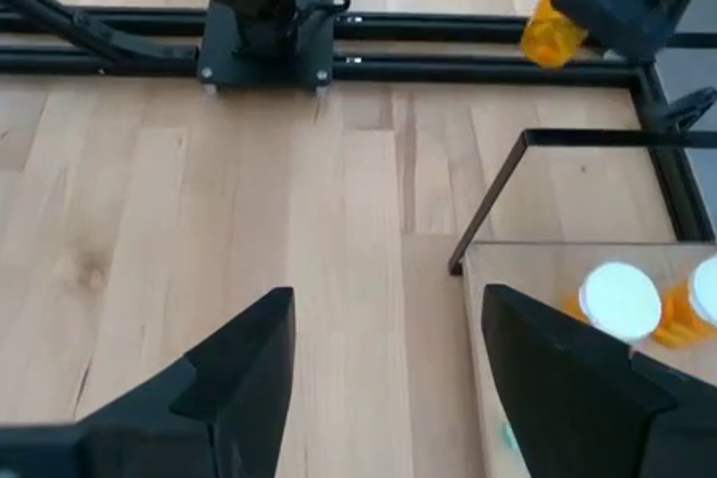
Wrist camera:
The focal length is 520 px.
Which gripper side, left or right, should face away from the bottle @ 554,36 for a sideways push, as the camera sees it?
left
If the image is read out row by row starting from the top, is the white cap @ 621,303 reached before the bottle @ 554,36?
no
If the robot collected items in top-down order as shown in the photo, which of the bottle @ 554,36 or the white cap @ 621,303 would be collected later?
the white cap
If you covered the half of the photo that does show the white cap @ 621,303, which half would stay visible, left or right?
left
